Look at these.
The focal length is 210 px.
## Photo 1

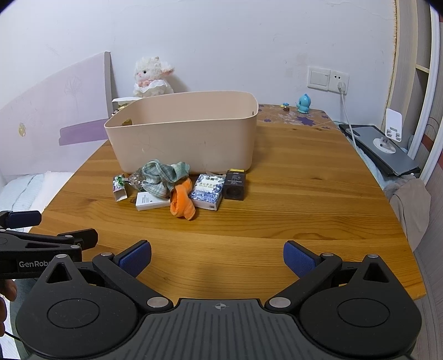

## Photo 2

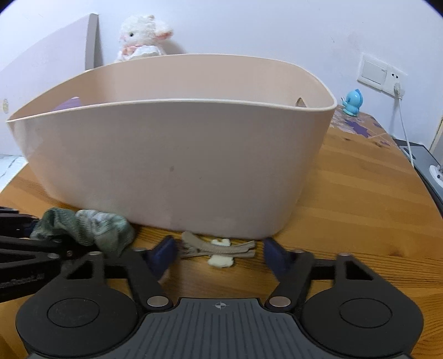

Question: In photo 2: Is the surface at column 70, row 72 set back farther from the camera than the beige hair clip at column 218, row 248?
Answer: Yes

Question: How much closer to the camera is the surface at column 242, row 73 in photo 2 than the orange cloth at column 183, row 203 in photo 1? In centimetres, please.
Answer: 7.3 cm

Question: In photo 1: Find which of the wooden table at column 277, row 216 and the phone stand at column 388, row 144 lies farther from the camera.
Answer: The phone stand

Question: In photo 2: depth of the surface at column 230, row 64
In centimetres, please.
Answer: Roughly 23.5 cm

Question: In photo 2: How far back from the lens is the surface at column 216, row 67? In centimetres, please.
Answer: Roughly 24.1 cm

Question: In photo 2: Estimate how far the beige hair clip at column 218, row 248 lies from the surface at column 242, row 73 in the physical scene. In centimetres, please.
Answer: Roughly 22.1 cm

